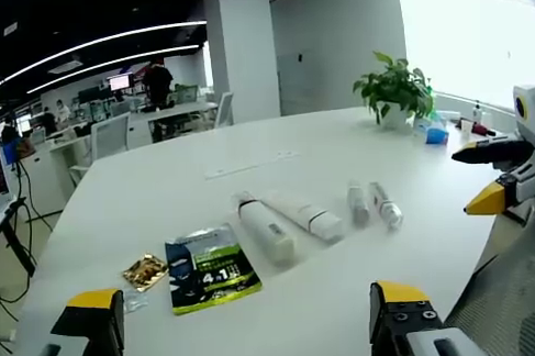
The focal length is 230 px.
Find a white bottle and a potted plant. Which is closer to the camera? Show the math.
White bottle: pixel (258, 220), depth ≈ 35.1 cm
Potted plant: pixel (398, 92), depth ≈ 78.4 cm
Comparison: 35.1 < 78.4
Closer to the camera: white bottle
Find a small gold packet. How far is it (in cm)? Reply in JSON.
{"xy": [148, 269], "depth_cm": 31.6}
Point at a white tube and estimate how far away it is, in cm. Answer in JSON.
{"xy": [307, 214], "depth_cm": 36.7}
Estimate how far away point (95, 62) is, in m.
4.474
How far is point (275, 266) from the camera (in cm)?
30.7
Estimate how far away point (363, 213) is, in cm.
35.4
